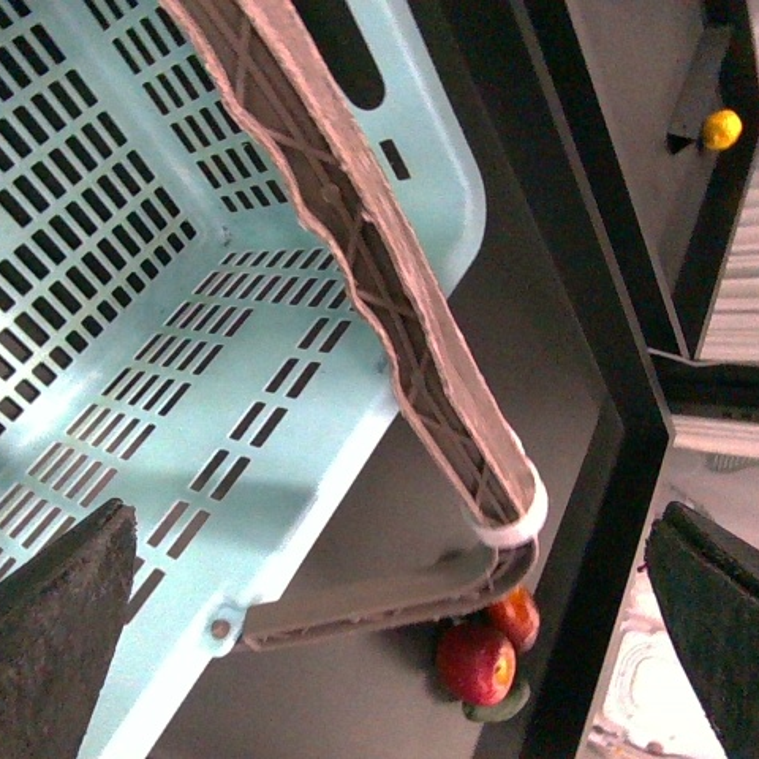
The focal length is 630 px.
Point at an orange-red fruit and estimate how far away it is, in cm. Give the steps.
Pixel: (517, 614)
Opposite edges: (503, 631), (537, 609)
Apparent size = sqrt((537 - 503)**2 + (631 - 609)**2) = 40 px
Actual size ~ 4.7 cm
Depth = focal length * actual size / apparent size = 630 * 4.7 / 40 = 74.0 cm
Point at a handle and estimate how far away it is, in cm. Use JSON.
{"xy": [380, 302], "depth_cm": 13.1}
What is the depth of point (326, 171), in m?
0.116
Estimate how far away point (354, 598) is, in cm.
20.5
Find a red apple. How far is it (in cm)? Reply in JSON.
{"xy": [475, 661], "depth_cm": 66.9}
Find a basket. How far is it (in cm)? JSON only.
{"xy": [65, 237], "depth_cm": 38.1}
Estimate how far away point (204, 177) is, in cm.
42.8
